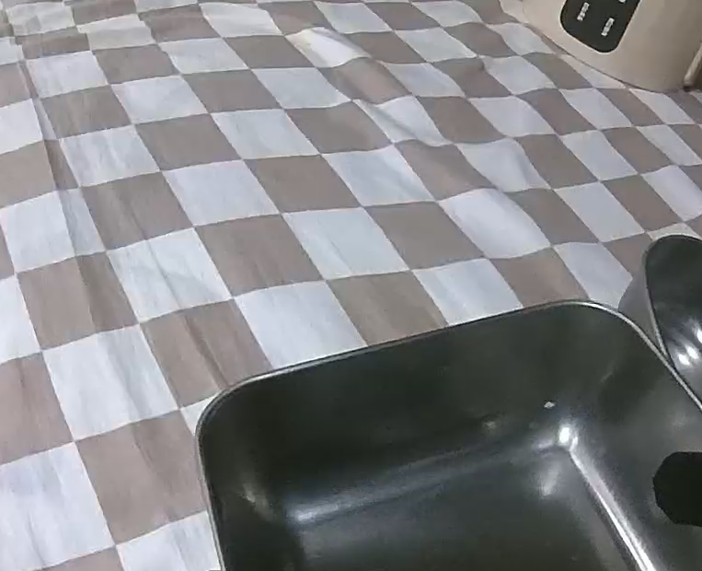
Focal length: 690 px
Operator: Work out how far pixel (x=17, y=317) is from the camera's viewpoint. [cm] Digits only.
Robot: 24.3
Operator: the depth at pixel (x=431, y=136)? [cm] Digits only.
Robot: 36.4
Operator: What distance separates pixel (x=314, y=132) from the camera? [cm] Digits only.
Robot: 34.7
Operator: Let me know the depth of pixel (x=445, y=75). [cm] Digits only.
Robot: 41.1
